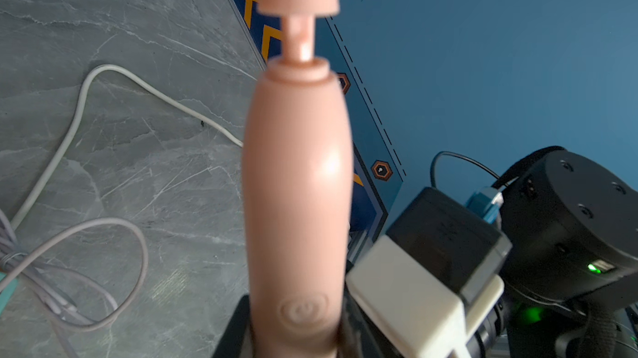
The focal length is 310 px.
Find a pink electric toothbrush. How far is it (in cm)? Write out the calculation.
Location: (296, 342)
Opposite edges: (244, 141), (351, 141)
Apparent size = 351 - 244 = 107 px
Physical size ~ 2.1 cm
Distance from the camera = focal length * physical size / apparent size = 310 * 2.1 / 107 = 6.1 cm
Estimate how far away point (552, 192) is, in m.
0.151
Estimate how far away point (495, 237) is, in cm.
10.3
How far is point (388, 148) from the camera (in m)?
0.638
